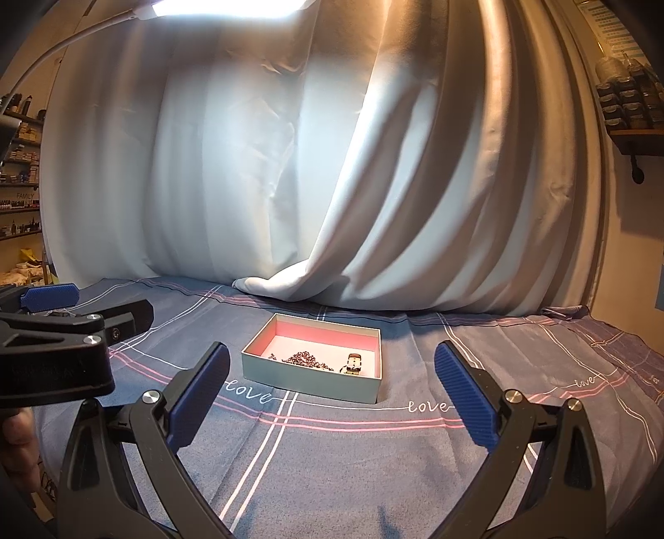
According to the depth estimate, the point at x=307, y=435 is 256 mm from the camera.
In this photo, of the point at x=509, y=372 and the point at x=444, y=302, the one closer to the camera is the point at x=509, y=372.
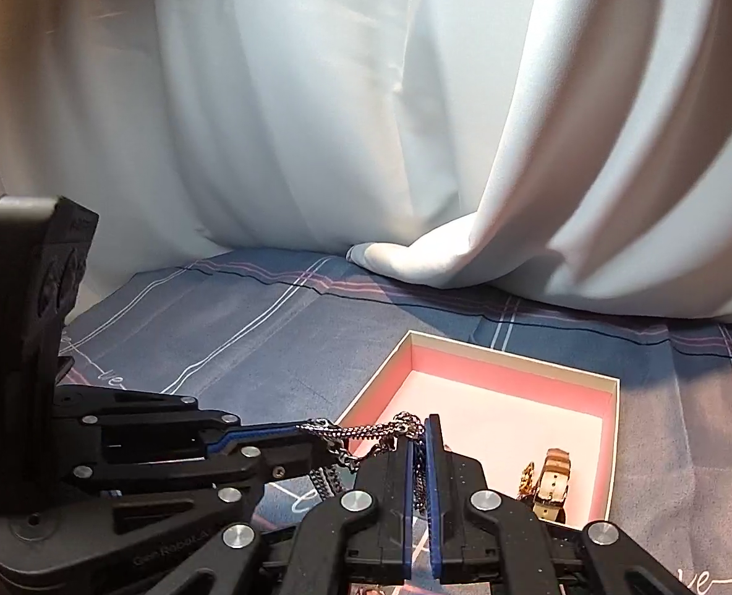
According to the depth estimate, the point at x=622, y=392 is 302 mm from the camera.
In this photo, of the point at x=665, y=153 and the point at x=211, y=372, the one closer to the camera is the point at x=665, y=153.
